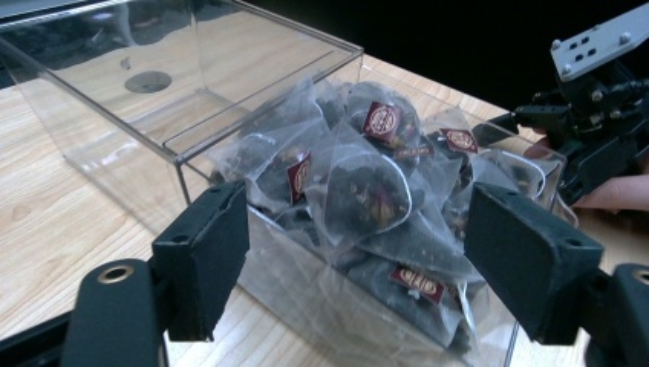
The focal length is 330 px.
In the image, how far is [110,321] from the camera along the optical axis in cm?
5.3

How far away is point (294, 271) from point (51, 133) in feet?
0.778

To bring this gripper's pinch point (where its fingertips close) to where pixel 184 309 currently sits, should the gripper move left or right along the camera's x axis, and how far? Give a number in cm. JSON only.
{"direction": "left", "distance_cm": 4.0}

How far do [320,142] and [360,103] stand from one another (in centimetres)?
5.5

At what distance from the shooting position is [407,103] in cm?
20.1

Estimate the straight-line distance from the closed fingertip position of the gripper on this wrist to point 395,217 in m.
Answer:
0.030

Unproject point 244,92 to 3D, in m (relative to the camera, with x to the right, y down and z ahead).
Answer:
(-0.079, -0.091, 0.333)

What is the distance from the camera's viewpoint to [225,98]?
357 mm

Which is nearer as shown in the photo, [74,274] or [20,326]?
[20,326]

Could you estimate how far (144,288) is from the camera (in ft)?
0.197

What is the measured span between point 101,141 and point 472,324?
21.2 centimetres

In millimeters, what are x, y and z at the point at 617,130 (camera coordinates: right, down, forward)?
(206, -37, 230)

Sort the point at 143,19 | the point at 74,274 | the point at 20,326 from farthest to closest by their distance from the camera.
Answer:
the point at 143,19 > the point at 74,274 > the point at 20,326

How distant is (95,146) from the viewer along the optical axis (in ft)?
0.659

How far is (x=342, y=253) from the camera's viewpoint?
134mm

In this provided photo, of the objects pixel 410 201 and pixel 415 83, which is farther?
pixel 415 83

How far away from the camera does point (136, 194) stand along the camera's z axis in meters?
0.206

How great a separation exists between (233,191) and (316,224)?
2.01 inches

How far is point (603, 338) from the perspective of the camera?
62 mm

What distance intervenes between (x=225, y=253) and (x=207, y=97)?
1.039 feet

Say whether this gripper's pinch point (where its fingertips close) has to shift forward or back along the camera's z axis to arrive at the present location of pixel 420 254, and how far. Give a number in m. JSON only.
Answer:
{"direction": "forward", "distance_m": 0.021}

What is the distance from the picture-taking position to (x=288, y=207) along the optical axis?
14.6 centimetres

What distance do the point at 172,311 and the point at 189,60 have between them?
32.0cm

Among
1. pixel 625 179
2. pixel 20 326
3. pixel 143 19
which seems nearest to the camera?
pixel 20 326

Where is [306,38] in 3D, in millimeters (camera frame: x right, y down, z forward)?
(-12, -109, 251)

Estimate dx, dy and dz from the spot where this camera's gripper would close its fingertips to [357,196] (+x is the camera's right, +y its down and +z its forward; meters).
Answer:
(0.003, -0.001, 0.024)

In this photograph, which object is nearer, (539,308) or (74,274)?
(539,308)
